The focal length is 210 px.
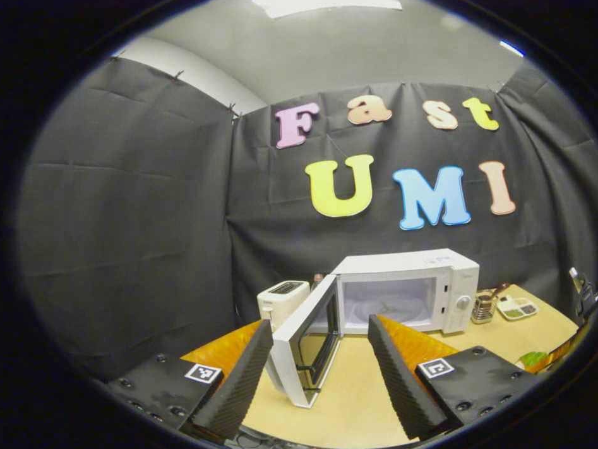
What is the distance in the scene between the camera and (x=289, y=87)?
2.221m

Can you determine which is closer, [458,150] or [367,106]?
[458,150]

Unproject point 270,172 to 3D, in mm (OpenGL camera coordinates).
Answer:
(-171, 342, -1145)

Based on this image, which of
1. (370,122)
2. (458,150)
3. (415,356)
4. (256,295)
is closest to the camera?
(415,356)

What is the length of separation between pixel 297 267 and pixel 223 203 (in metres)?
0.616

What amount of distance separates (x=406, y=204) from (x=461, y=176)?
0.369 m

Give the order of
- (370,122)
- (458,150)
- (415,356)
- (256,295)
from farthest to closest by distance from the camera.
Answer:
(256,295) > (370,122) > (458,150) > (415,356)

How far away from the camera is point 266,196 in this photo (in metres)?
1.121

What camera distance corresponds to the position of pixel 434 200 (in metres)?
0.798

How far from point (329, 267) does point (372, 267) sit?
1.264 feet

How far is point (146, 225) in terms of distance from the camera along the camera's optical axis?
72.0cm

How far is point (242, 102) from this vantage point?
209.7 centimetres

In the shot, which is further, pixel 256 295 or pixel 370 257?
pixel 256 295

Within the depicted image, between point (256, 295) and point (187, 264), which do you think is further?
point (256, 295)

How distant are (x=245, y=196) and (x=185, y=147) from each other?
0.502m

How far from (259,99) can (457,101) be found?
103.03 inches

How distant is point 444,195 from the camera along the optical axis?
0.779m

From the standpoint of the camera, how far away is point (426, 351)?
74 mm

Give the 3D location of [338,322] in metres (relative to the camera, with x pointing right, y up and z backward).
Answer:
(0.120, -0.350, -0.561)

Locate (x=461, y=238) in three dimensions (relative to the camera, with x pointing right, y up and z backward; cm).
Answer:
(76.9, -7.2, -73.4)

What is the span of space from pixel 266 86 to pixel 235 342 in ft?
10.299

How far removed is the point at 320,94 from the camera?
42.88 inches

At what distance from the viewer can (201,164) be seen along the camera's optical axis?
103.8 centimetres
